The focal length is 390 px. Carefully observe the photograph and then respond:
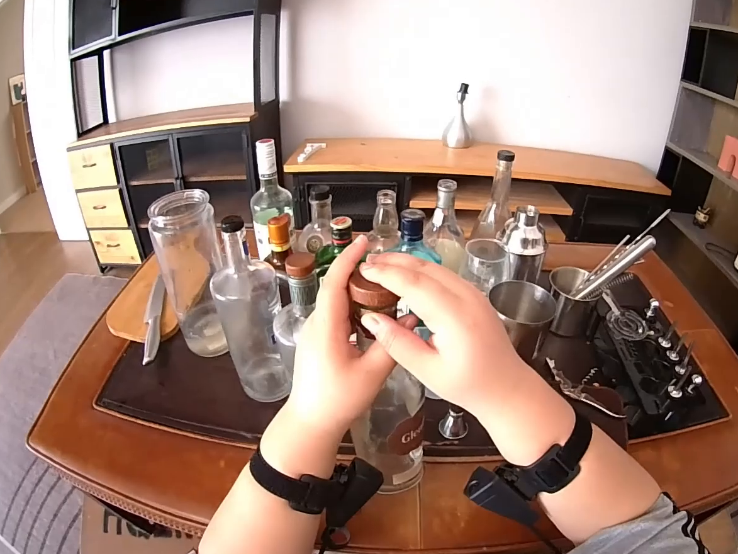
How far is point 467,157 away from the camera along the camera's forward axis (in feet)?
5.739

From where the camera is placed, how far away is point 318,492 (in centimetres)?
27.5

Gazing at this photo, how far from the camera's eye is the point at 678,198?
1676mm

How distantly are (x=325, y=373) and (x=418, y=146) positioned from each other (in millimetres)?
1635

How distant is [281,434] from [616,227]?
1.827 meters

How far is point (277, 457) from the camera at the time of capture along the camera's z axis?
277 mm

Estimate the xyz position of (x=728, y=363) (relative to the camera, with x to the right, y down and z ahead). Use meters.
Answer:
(0.714, 0.191, 0.515)

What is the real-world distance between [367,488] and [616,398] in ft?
1.420

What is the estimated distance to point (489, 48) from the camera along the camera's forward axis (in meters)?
1.545

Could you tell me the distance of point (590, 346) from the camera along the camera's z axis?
2.031 ft

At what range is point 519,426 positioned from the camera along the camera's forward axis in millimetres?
257

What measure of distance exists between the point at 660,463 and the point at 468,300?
45.8cm

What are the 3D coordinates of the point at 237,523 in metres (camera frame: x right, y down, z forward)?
(-0.117, 0.197, 0.257)

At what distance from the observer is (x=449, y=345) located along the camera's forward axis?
249 mm

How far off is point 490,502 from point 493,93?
1.958 m

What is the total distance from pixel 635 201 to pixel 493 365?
1.849m

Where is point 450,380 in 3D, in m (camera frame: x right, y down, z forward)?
(0.054, 0.071, 0.254)

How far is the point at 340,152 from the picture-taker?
5.443 feet
